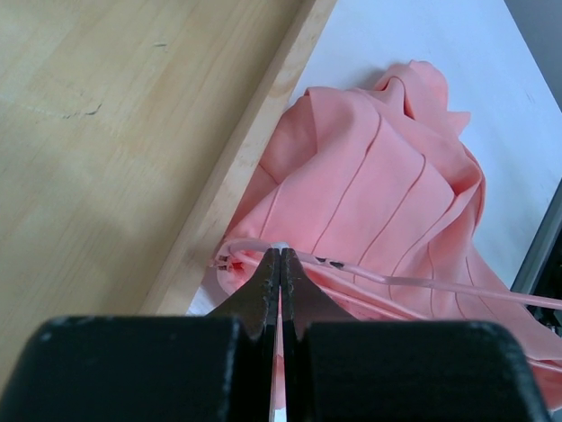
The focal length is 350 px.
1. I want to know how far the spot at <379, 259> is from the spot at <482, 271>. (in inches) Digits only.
4.2
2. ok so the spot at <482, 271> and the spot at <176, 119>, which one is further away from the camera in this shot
spot at <482, 271>
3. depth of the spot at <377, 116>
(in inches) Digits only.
9.5
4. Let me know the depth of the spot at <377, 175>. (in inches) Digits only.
9.6
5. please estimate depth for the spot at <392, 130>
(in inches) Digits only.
9.8
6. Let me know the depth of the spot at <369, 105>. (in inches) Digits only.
9.6
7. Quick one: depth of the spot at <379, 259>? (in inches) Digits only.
10.4
